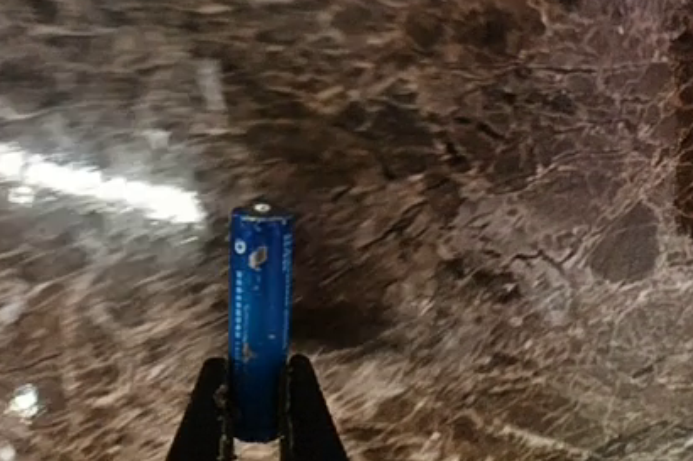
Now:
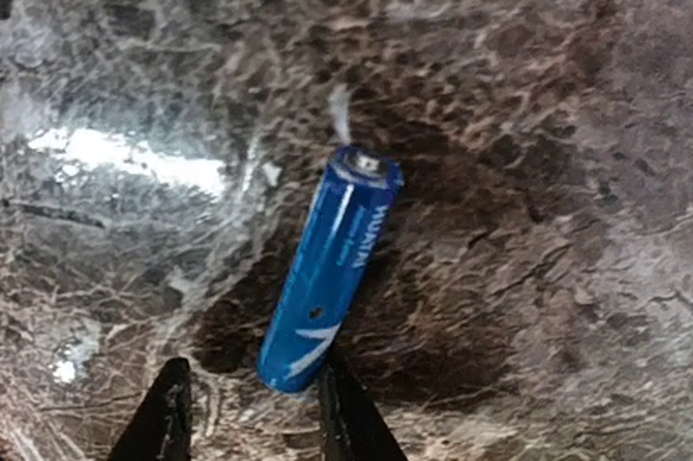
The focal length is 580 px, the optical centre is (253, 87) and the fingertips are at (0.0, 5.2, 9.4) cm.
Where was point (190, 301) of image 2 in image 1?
[100, 257]
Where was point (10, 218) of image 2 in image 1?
out of view
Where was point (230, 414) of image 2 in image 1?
[142, 371]
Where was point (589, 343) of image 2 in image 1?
[459, 299]
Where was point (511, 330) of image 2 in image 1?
[381, 284]
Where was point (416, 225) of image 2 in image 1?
[283, 182]
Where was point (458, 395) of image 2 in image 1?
[342, 350]
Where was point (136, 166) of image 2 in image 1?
[50, 135]
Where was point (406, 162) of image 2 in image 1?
[269, 126]
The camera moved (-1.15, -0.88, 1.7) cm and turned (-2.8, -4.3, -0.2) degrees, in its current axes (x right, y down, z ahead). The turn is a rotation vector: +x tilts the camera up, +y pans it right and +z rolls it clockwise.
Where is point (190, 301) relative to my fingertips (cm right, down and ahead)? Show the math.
In image 1: (100, 257)
Lens distortion: small
Without the rotation = (100, 257) rotated by (2.8, 4.3, 0.2) degrees = (147, 224)
Disparity in y = 224 - 301 = -77 px
Pixels from centre = 224 - 87 = 137 px
Depth = (focal length · move down - pixels from centre · move ahead) / disparity = (580 · (-0.88) - 137 · 1.7) / (-77) = (-510.4 - 232.9) / (-77) = -743.3 / (-77) = 9.7 cm
Right of the camera = (x - centre x) · depth / focal length = (190 - 253) · 9.7 / 580 = -1.1 cm
Down from the camera = (y - centre y) · depth / focal length = (301 - 87) · 9.7 / 580 = 3.6 cm
From the fingertips = (right, down, depth) - fingertips = (-1.1, 3.6, 9.7) - (0.0, 5.2, 9.4) = (-1.1, -1.6, 0.3) cm
Between the fingers? maybe
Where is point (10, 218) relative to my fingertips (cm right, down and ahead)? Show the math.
In image 1: out of view, so can't triangulate
Depth ≈ 9.9 cm
Right of the camera ≈ -4.5 cm
Down from the camera ≈ 2.4 cm
From the fingertips = (right, down, depth) - fingertips = (-4.5, 2.4, 9.9) - (0.0, 5.2, 9.4) = (-4.5, -2.8, 0.5) cm
Between the fingers? no
